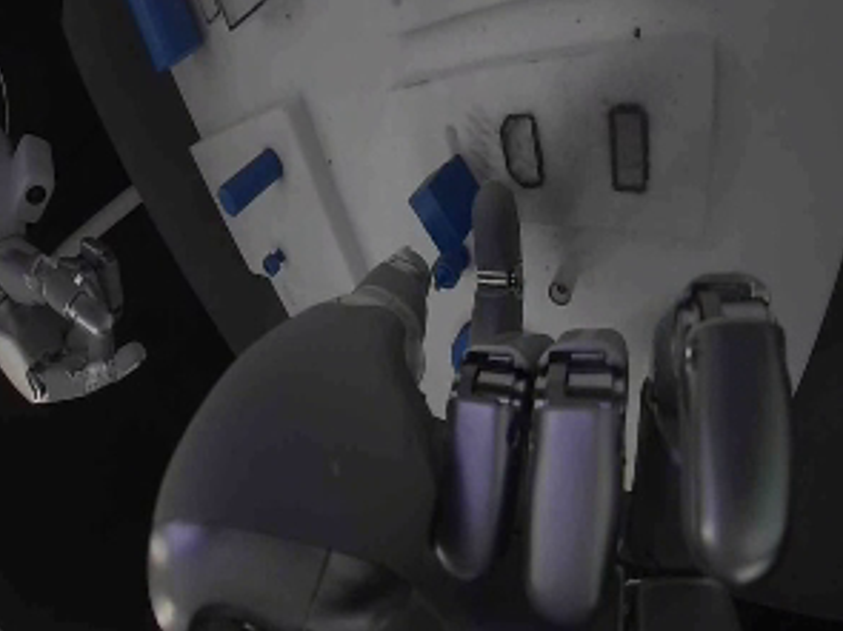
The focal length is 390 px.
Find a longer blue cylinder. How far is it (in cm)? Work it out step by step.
Pixel: (264, 167)
Endpoints: (224, 205), (277, 158)
Apparent size = sqrt((277 - 224)^2 + (205 - 158)^2) = 71 px
Actual size: about 3.8 cm
Depth = focal length * actual size / apparent size = 390 * 3.8 / 71 = 20.9 cm
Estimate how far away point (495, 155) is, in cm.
14.3
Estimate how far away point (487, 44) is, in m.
0.13
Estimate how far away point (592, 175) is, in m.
0.12
